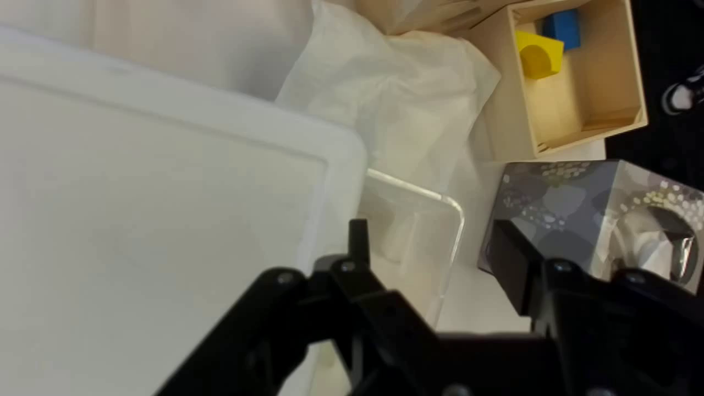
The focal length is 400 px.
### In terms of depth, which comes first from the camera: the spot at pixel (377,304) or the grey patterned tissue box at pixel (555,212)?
The spot at pixel (377,304)

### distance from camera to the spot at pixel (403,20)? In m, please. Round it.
Around 0.30 m

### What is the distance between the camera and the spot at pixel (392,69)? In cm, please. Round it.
Around 34 cm

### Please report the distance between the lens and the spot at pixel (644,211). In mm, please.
Around 299 mm

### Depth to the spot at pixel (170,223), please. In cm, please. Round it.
Around 17 cm

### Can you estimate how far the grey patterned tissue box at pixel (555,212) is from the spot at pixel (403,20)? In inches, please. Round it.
Around 8 in

